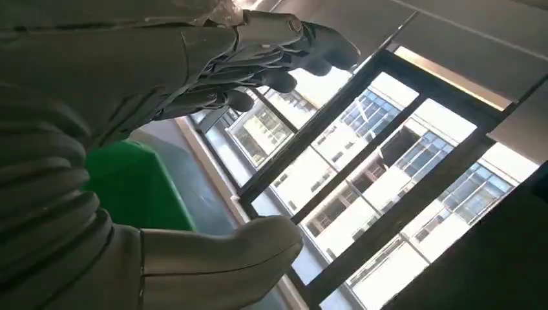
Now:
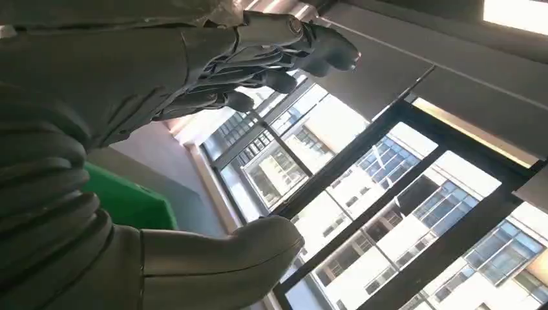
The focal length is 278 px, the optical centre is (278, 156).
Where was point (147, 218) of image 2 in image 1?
[139, 170]
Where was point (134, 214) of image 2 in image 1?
[126, 167]
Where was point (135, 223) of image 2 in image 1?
[128, 175]
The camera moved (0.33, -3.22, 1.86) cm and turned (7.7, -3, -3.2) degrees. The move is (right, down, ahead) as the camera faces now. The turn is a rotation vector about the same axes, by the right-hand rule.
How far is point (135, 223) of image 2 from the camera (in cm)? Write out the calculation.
Match in image 1: (128, 175)
Lens distortion: small
Without the rotation = (128, 175) rotated by (-7.7, 3, 3.2) degrees = (142, 204)
Parallax in y = 204 - 223 = -19 px
Pixels from centre = 204 - 156 = 48 px
Depth = (focal length · move down - pixels from centre · move ahead) / parallax = (278 · (-3.22) - 48 · 1.86) / (-19) = (-895.16 - 89.28) / (-19) = -984.44 / (-19) = 51.8 cm
